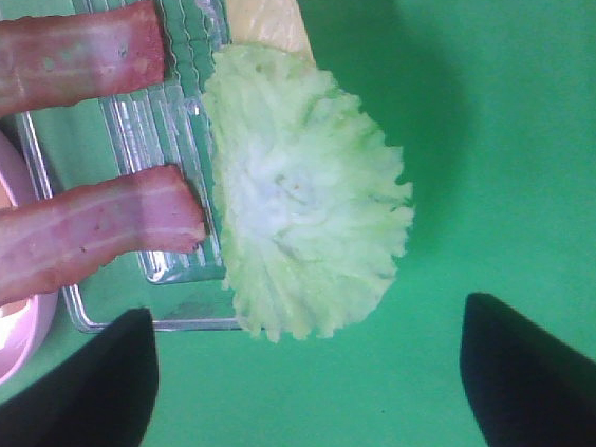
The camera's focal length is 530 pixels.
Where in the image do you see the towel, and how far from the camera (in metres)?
Can't see any towel.
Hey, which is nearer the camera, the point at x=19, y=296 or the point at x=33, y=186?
point at x=19, y=296
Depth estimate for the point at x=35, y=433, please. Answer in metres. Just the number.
0.072
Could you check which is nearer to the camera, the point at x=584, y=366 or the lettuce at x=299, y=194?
point at x=584, y=366
